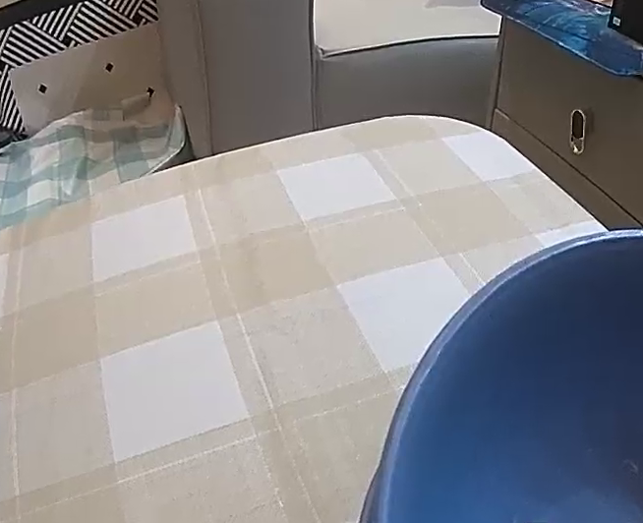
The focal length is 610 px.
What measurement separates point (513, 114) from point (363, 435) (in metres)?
0.689

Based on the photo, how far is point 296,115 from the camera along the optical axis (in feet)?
3.332

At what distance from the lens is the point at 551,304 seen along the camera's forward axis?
15.4 cm

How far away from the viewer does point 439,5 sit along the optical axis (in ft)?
3.805

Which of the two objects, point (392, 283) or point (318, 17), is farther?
point (318, 17)

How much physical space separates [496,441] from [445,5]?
3.878 ft

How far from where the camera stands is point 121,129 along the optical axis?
149.6cm

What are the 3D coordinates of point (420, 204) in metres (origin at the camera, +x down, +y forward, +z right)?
(-0.042, 0.438, 0.071)

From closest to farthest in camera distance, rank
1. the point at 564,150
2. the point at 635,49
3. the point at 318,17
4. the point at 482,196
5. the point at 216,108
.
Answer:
the point at 482,196 → the point at 635,49 → the point at 564,150 → the point at 216,108 → the point at 318,17

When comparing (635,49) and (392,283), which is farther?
(635,49)

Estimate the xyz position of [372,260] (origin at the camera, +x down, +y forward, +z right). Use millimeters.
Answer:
(-1, 394, 33)

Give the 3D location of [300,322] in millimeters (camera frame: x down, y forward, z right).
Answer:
(36, 354, -13)

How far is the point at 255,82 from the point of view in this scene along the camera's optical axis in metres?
0.947

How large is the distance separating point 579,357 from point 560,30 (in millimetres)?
630

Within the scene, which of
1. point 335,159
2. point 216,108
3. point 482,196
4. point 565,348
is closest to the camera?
point 565,348

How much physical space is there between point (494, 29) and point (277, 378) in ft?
3.112

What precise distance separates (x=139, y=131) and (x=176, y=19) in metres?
0.478

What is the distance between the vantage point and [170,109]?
5.078 feet

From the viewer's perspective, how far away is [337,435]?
0.291 meters

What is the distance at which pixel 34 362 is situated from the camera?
34.7 cm

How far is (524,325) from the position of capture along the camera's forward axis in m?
0.152

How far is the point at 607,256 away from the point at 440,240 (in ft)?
0.822

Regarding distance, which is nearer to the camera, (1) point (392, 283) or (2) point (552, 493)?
(2) point (552, 493)
